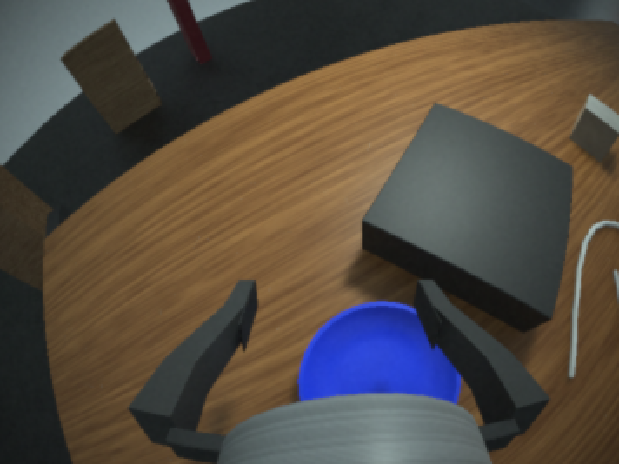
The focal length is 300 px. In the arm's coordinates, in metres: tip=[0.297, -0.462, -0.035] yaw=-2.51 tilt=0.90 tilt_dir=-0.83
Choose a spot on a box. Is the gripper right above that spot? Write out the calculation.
Box: pixel (477, 218)
Spot straight below the gripper: (342, 316)
Error right in the picture ≈ 0.098 m
Error up in the picture ≈ 0.057 m
Picture right, in the arm's axes = (cos(yaw), sin(yaw)) = (cos(-2.51), sin(-2.51)) = (-0.807, -0.590)
Picture up, in the arm's axes = (-sin(yaw), cos(yaw)) = (0.590, -0.807)
Move = error right × picture right + error up × picture up = 0.098 × (-0.807, -0.590) + 0.057 × (0.590, -0.807) = (-0.045, -0.104) m
Goal = tip + move = (0.297, -0.462) + (-0.045, -0.104) = (0.252, -0.566) m
Length of the move = √((-0.045)² + (-0.104)²) = 0.113 m
Lined up (within 0.02 m)? 0.113 ≥ 0.02, so no
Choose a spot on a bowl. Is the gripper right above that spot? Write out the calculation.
Bowl: pixel (376, 357)
Spot straight below the gripper: (342, 316)
Error right in the picture ≈ 0.022 m
Error up in the picture ≈ -0.026 m
Picture right, in the arm's axes = (cos(yaw), sin(yaw)) = (cos(-2.51), sin(-2.51)) = (-0.807, -0.590)
Picture up, in the arm's axes = (-sin(yaw), cos(yaw)) = (0.590, -0.807)
Move = error right × picture right + error up × picture up = 0.022 × (-0.807, -0.590) + (-0.026) × (0.590, -0.807) = (-0.033, 0.008) m
Goal = tip + move = (0.297, -0.462) + (-0.033, 0.008) = (0.264, -0.454) m
Length of the move = √((-0.033)² + 0.008²) = 0.034 m
Lined up (within 0.02 m)? 0.034 ≥ 0.02, so no
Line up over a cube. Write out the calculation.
Cube: pixel (595, 127)
Spot straight below the gripper: (342, 316)
Error right in the picture ≈ 0.315 m
Error up in the picture ≈ 0.186 m
Picture right, in the arm's axes = (cos(yaw), sin(yaw)) = (cos(-2.51), sin(-2.51)) = (-0.807, -0.590)
Picture up, in the arm's axes = (-sin(yaw), cos(yaw)) = (0.590, -0.807)
Move = error right × picture right + error up × picture up = 0.315 × (-0.807, -0.590) + 0.186 × (0.590, -0.807) = (-0.144, -0.336) m
Goal = tip + move = (0.297, -0.462) + (-0.144, -0.336) = (0.153, -0.798) m
Length of the move = √((-0.144)² + (-0.336)²) = 0.366 m
Lined up before the move (within 0.02 m)? 0.366 ≥ 0.02, so no
